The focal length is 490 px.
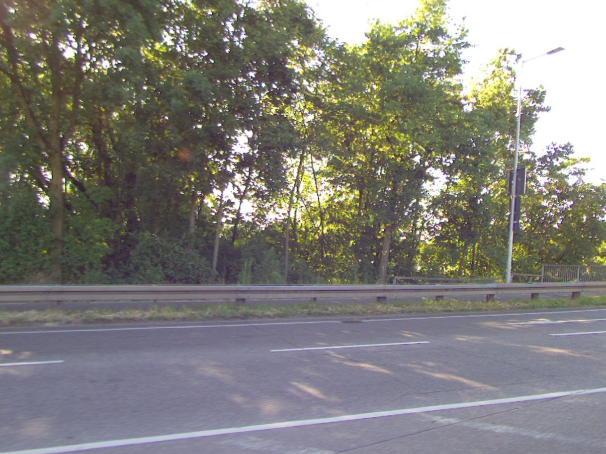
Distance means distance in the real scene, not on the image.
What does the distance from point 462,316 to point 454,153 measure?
18.3 ft

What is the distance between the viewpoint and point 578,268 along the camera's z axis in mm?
22347

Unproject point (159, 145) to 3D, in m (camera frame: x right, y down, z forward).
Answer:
(-3.37, -1.83, 11.79)

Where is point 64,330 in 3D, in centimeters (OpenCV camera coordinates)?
(-452, 190, 933)

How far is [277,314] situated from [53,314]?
15.5 ft

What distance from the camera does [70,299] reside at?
41.3 ft

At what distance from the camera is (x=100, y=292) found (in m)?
10.6

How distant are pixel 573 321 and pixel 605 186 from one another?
473 inches

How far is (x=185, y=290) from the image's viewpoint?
11255mm

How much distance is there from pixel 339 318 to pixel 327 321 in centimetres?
70

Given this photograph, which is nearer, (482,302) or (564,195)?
(482,302)

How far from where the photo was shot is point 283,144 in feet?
42.8

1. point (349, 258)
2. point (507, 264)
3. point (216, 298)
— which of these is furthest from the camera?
point (507, 264)

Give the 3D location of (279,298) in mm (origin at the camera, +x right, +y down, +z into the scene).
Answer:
(-689, 2021, 14236)

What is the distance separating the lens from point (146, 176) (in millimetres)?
14096

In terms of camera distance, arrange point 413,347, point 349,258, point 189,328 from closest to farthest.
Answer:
point 413,347
point 189,328
point 349,258

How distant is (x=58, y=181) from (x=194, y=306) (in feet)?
18.3

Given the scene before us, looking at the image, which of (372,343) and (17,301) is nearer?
(372,343)

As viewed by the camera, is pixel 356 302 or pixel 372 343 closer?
pixel 372 343

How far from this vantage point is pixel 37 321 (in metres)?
9.80

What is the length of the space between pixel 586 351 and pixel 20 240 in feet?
43.5

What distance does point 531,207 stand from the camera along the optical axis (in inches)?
904

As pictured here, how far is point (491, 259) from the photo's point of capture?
20.1 metres
